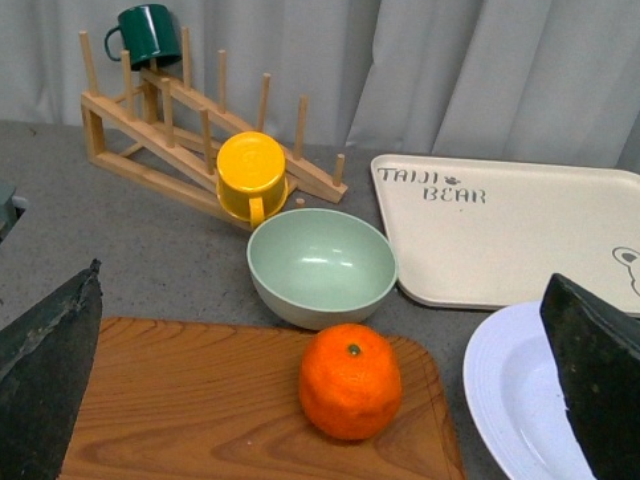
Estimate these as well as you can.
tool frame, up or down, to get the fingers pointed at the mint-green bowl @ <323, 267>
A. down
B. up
A. down

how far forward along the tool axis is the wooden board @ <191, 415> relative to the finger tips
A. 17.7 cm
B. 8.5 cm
A. 17.7 cm

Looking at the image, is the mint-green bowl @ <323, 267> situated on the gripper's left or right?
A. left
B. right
B. right

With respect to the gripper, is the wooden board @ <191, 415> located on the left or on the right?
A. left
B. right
A. left

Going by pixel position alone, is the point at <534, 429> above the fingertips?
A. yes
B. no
B. no

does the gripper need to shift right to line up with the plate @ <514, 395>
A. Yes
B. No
A. Yes

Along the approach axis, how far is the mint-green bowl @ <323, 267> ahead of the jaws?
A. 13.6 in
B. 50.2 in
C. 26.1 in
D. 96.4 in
A. 13.6 in

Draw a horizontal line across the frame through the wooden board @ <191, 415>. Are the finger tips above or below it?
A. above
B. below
A. above

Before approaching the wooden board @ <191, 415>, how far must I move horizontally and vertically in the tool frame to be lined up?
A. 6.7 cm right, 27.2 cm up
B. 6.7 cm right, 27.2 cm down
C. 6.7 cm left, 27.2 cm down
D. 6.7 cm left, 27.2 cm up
C. 6.7 cm left, 27.2 cm down

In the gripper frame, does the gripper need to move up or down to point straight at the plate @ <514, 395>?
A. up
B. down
B. down

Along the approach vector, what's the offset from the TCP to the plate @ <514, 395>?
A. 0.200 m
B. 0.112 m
A. 0.200 m

